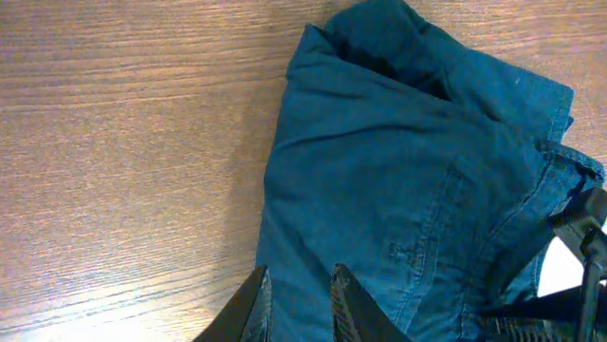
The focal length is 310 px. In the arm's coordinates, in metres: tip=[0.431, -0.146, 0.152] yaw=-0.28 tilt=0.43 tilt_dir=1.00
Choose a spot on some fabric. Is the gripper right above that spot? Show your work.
Fabric: at (422, 171)
Going straight down, the gripper lands at: (278, 205)
Error right in the image ≈ 0.124 m
Error up in the image ≈ 0.027 m
Image right, in the arm's axes = (cos(yaw), sin(yaw)) = (cos(-0.28), sin(-0.28)) = (0.961, -0.276)
Image up, in the arm's axes = (-sin(yaw), cos(yaw)) = (0.276, 0.961)
Move = error right * image right + error up * image up = 0.124 * (0.961, -0.276) + 0.027 * (0.276, 0.961) = (0.127, -0.008) m
Goal = tip + move = (0.431, -0.146) + (0.127, -0.008) = (0.558, -0.154) m
Length of the move = sqrt(0.127^2 + (-0.008)^2) = 0.127 m
Lined up (within 0.02 m)? 0.127 >= 0.02, so no
